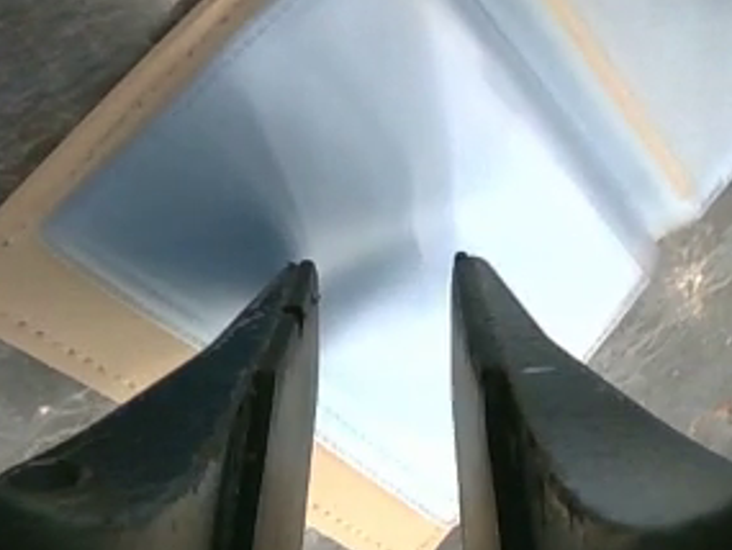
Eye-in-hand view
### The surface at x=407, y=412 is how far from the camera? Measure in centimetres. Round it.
Approx. 18 centimetres

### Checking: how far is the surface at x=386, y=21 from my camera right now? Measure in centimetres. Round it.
Approx. 14 centimetres

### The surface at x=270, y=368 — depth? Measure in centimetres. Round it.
Approx. 10 centimetres

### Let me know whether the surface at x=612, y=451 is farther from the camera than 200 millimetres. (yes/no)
No

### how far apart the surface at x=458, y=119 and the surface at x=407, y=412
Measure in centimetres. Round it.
Approx. 6 centimetres

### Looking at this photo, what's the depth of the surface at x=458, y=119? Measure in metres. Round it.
Approx. 0.15 metres

